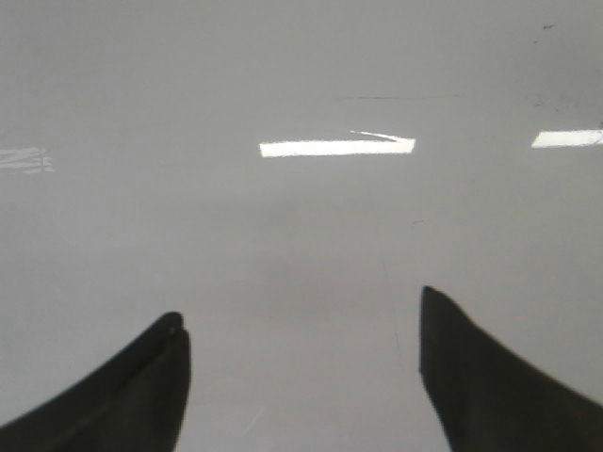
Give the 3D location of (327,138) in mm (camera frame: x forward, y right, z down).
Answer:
(367, 23, -60)

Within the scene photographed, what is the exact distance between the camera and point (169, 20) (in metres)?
0.366

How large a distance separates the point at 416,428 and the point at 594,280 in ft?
0.600

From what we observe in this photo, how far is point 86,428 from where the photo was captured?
68 mm

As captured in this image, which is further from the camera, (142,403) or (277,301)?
(277,301)

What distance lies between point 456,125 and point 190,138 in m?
0.209

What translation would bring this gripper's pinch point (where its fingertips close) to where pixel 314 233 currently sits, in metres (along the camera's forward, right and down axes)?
(0.256, 0.010, -0.018)

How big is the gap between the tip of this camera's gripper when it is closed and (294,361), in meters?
0.279

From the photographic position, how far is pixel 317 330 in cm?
37.9

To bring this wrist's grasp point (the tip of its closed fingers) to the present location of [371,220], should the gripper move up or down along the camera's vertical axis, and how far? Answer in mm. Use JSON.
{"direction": "up", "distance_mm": 27}

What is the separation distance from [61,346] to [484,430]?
388 millimetres

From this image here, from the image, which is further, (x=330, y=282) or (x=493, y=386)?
(x=330, y=282)

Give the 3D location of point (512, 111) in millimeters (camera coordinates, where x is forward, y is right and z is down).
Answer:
(359, 164, -80)

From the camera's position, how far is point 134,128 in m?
0.372

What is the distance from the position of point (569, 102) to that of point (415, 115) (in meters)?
0.115

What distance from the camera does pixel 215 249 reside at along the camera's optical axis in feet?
1.237

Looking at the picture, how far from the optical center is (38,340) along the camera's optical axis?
0.387 metres

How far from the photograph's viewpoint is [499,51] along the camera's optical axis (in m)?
0.355

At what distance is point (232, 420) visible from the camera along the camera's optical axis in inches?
15.32

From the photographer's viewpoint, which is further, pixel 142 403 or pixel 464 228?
pixel 464 228

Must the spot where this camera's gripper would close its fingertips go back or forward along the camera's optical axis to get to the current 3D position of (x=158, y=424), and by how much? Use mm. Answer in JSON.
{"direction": "back", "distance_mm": 24}

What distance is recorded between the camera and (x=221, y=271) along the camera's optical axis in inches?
14.89

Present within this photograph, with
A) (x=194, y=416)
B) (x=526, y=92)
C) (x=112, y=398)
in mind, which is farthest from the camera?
(x=194, y=416)

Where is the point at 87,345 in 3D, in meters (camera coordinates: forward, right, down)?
(0.387, -0.175, 0.107)

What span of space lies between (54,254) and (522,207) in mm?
375

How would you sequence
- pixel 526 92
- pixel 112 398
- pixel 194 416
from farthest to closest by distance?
pixel 194 416 > pixel 526 92 > pixel 112 398

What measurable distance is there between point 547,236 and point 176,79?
12.45 inches
